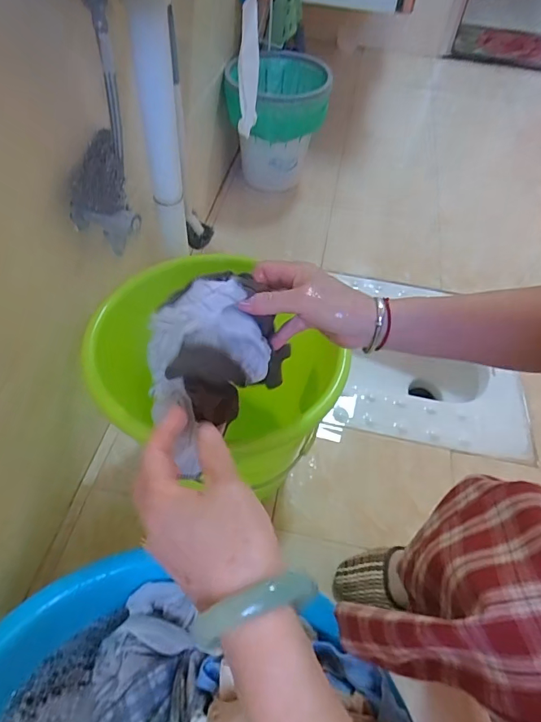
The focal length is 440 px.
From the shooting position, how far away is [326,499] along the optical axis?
72.6 centimetres

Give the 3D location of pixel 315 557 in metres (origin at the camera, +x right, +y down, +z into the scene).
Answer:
(0.070, 0.306, 0.679)

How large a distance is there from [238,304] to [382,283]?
0.743 meters

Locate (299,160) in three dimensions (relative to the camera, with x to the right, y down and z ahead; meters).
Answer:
(0.075, -0.524, 1.141)

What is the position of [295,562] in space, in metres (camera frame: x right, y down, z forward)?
(0.038, 0.312, 0.676)

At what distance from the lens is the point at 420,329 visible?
38.6 cm

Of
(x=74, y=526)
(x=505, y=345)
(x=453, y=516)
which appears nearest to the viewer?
(x=453, y=516)

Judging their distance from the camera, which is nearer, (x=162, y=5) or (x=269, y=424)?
(x=162, y=5)

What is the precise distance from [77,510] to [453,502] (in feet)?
1.907

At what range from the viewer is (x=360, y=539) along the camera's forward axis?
687 millimetres

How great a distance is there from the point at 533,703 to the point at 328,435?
57.3 centimetres

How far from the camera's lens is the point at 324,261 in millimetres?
1104

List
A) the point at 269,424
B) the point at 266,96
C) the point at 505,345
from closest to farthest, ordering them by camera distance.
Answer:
1. the point at 505,345
2. the point at 269,424
3. the point at 266,96

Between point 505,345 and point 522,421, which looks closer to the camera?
point 505,345

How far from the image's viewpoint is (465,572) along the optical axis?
262mm

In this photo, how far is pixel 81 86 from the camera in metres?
0.514

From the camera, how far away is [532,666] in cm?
21.6

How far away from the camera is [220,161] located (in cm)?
115.7

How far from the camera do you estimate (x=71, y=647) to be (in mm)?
507

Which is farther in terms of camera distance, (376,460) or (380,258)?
(380,258)

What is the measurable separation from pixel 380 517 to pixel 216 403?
449mm

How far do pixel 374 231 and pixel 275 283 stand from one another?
33.20 inches

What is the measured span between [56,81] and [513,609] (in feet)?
2.148
